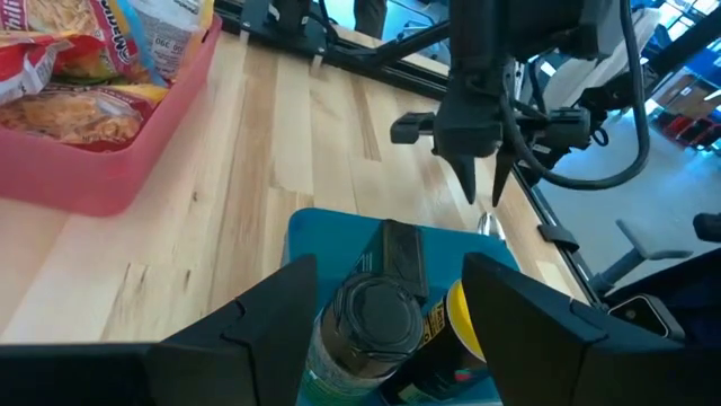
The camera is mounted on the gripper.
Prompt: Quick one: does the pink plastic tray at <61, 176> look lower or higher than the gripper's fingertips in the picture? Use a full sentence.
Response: In the picture, the pink plastic tray at <61, 176> appears higher than the gripper's fingertips.

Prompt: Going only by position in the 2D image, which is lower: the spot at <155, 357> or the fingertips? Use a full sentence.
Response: The spot at <155, 357> is lower in the 2D image.

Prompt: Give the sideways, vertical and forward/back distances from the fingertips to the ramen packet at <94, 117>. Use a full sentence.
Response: To land the fingertips on the ramen packet at <94, 117>, translate the gripper 19.1 cm left, 2.9 cm up and 15.0 cm forward.

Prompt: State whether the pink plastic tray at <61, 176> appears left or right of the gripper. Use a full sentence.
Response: Relative to my fingers, the pink plastic tray at <61, 176> is on my left.

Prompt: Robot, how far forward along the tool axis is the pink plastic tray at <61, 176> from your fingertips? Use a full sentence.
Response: To be level with the pink plastic tray at <61, 176>, the gripper must still advance 11.8 cm.

